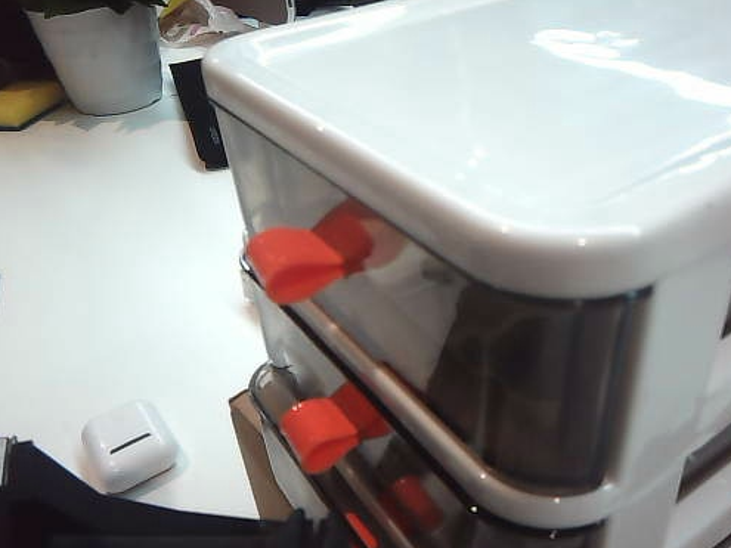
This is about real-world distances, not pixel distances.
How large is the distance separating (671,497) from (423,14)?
0.122m

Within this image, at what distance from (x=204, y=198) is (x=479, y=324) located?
0.584 metres

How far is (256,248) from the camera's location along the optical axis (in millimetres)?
136

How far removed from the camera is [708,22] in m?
0.149

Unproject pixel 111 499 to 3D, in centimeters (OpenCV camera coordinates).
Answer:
(-6.8, 6.0, 18.2)

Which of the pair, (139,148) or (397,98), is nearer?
(397,98)

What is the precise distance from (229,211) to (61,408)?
0.257 meters

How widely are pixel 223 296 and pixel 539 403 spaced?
1.419 ft

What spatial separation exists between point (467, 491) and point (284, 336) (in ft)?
0.267

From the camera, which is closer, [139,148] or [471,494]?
[471,494]

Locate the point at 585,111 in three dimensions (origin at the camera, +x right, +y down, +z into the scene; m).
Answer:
(0.037, -0.027, 0.112)

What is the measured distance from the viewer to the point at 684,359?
10.1cm

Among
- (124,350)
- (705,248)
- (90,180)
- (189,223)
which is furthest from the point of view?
(90,180)

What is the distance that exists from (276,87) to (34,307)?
0.462 meters

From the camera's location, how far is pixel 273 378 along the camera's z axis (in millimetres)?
212

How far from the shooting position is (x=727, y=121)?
103 millimetres

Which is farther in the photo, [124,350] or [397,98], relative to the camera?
[124,350]

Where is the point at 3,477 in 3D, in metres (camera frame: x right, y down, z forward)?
(-0.093, 0.053, 0.176)

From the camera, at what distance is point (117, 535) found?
0.174m

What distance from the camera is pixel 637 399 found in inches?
3.87

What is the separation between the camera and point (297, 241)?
0.441 feet

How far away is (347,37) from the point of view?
0.155 meters

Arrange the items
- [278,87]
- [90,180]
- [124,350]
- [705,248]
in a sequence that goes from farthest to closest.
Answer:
[90,180] → [124,350] → [278,87] → [705,248]
